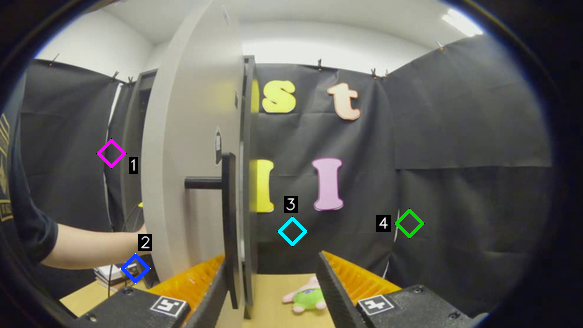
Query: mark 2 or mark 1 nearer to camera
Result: Mark 2.
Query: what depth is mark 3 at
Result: Roughly 74.1 cm.
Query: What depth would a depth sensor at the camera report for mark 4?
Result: Roughly 66.7 cm.
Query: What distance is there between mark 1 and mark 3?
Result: Roughly 99.5 cm.
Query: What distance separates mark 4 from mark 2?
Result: Roughly 112.8 cm.
